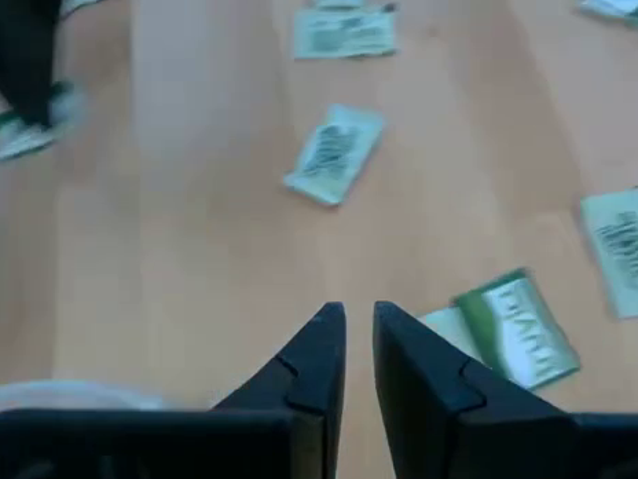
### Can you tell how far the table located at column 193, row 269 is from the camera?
Approximately 231 mm

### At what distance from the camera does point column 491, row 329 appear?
Approximately 201 mm

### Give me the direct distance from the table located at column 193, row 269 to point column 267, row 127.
Approximately 91 mm

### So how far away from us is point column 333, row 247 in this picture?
Approximately 226 mm

